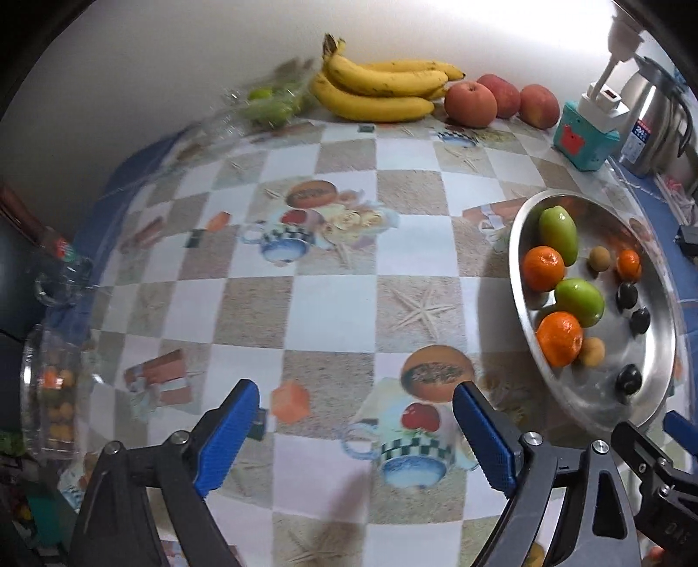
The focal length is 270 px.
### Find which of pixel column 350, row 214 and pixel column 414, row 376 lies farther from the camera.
Pixel column 350, row 214 lies farther out.

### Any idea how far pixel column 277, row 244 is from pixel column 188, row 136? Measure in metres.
Close to 0.401 m.

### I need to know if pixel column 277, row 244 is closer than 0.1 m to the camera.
no

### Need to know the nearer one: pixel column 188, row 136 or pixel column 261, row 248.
Pixel column 261, row 248 sits closer.

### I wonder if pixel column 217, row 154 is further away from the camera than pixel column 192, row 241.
yes

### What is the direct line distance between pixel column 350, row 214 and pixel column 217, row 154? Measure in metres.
Straight line: 0.253 m.

